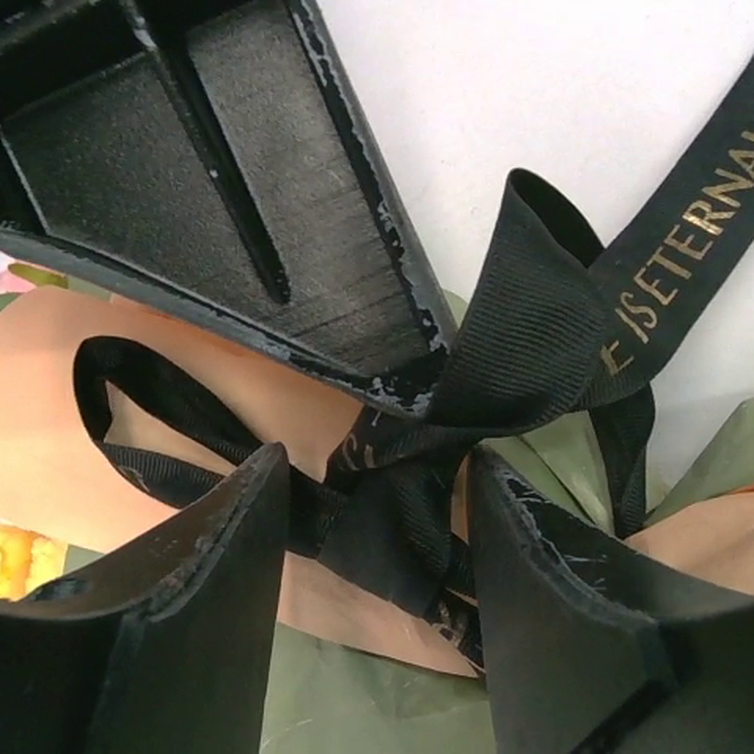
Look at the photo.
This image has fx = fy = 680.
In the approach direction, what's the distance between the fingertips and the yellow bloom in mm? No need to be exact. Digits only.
55

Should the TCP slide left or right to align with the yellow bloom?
left

